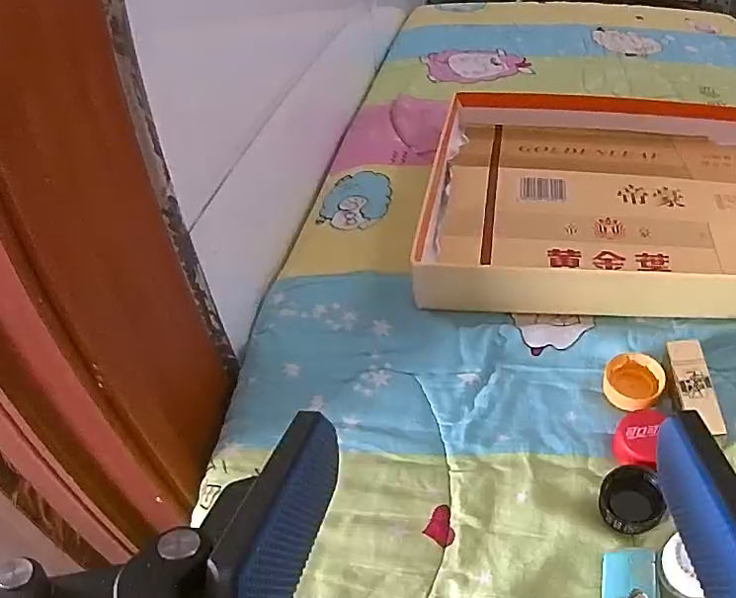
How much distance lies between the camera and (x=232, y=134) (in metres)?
0.33

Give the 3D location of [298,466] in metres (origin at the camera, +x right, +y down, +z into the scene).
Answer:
(-0.013, 0.030, 0.106)

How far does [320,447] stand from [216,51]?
253 mm

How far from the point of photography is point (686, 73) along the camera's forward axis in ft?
1.84

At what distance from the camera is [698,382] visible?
255 mm

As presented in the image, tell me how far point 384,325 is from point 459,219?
0.10m

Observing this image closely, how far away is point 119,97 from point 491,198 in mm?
260

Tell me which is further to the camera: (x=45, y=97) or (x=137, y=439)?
(x=137, y=439)

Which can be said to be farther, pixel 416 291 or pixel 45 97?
pixel 416 291

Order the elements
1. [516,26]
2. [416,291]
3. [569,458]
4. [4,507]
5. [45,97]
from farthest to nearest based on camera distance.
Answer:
[516,26], [4,507], [416,291], [569,458], [45,97]

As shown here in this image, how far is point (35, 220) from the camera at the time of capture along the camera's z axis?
192 millimetres

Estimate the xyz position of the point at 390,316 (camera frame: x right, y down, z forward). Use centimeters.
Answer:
(1.3, 1.0, 33.9)

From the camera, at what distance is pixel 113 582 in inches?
3.18

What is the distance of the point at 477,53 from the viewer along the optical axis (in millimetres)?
644

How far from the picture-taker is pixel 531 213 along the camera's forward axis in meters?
0.39

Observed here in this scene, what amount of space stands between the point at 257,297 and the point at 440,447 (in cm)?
15.4

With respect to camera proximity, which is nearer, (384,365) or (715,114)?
(384,365)

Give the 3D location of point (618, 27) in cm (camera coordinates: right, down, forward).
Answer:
(31.7, -35.8, 68.8)

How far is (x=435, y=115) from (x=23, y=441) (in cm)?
42.0

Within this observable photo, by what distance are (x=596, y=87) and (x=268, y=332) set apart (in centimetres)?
41.3

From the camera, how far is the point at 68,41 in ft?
0.63

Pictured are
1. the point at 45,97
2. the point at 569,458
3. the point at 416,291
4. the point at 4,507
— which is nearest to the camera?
the point at 45,97

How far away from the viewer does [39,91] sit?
0.598ft
